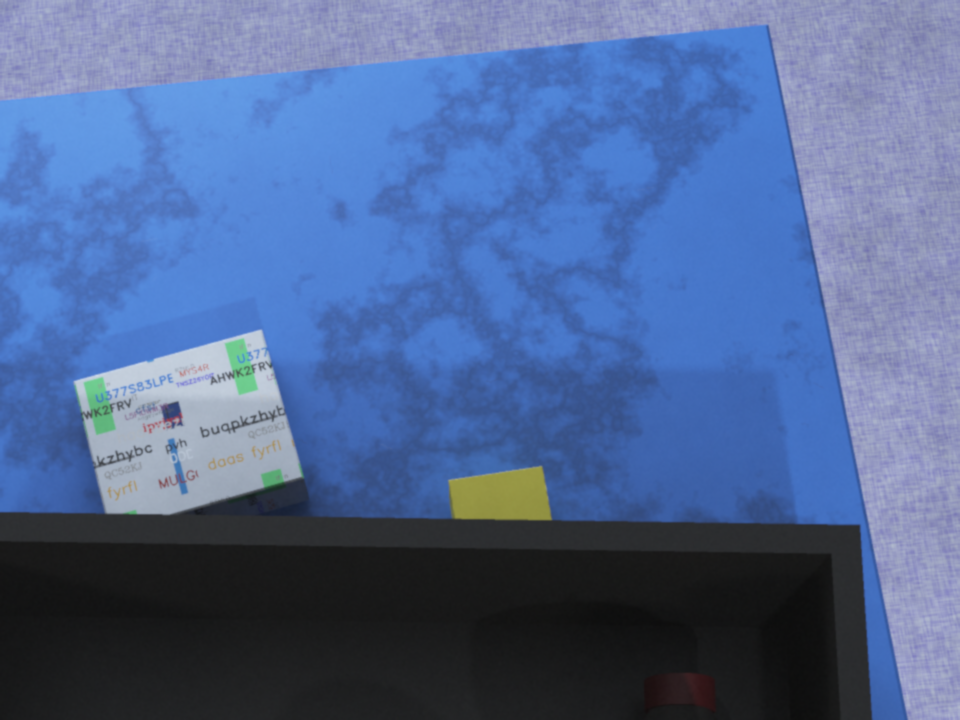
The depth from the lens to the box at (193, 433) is 86 cm.
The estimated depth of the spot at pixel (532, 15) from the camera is 187 cm.
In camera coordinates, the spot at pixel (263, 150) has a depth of 95 cm.
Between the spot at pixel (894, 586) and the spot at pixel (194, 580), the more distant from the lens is the spot at pixel (894, 586).
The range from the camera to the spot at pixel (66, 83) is 184 cm.
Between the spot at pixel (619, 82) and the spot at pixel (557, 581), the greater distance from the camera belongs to the spot at pixel (619, 82).
